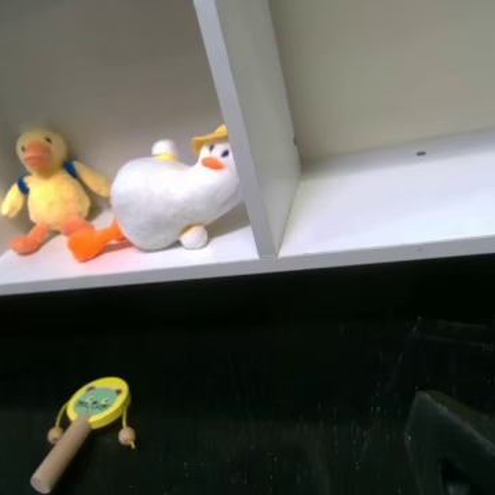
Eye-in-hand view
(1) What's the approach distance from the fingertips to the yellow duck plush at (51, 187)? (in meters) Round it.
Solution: Approx. 0.37 meters.
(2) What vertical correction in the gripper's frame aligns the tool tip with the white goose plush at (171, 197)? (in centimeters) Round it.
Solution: The up/down offset of the white goose plush at (171, 197) from the tool axis, in the gripper's own frame, is 5 centimeters down.
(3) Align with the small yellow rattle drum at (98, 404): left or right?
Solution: Should be left.
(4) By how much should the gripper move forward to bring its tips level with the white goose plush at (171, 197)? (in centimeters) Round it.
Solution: 25 centimeters along the approach axis.
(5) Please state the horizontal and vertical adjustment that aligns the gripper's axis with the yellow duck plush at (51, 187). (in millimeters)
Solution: In the gripper's frame, pointing the fingers straight at the yellow duck plush at (51, 187) calls for a shift of 166 millimeters left and 90 millimeters down.
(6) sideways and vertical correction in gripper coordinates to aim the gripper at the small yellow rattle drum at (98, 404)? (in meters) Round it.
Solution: Move the gripper 0.08 meters left and 0.19 meters down.
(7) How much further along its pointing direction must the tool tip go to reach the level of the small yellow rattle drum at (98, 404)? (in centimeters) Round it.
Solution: Approx. 17 centimeters.
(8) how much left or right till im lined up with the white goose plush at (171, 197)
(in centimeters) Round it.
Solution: 3 centimeters left, roughly.
